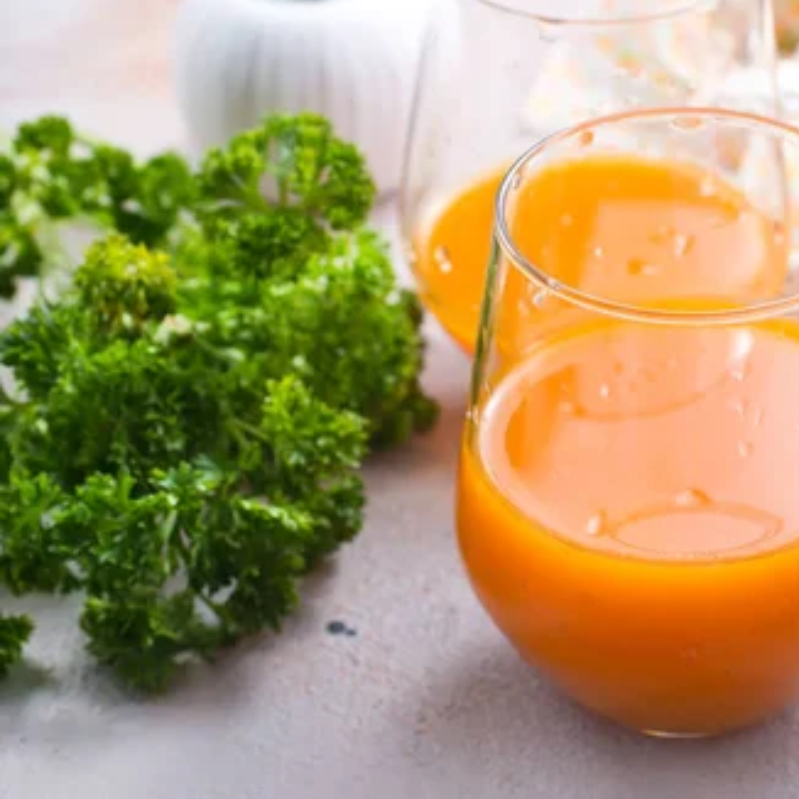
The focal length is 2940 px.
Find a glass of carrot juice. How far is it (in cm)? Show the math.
Pixel: (687, 417)
Edge pixels: (682, 109), (687, 731)
Size in pixels = √((687 - 682)² + (731 - 109)²) = 622 px
Physical size ≈ 11.9 cm
Distance from the camera = focal length · physical size / size in pixels = 2940 · 11.9 / 622 = 56.2 cm
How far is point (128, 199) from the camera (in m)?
0.691
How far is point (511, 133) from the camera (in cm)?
67.1
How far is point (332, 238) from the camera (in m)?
0.656
